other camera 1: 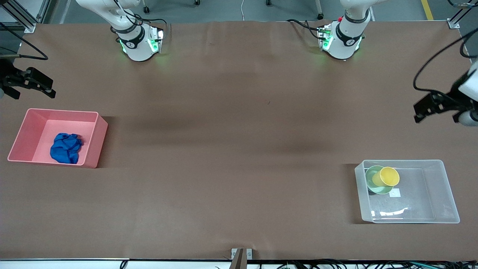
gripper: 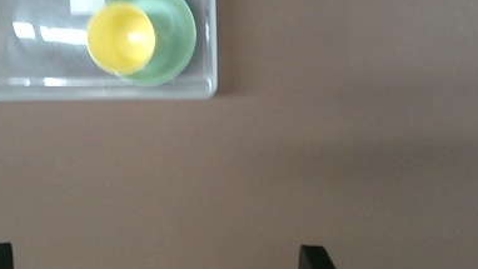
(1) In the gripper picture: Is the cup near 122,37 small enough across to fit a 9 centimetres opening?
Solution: Yes.
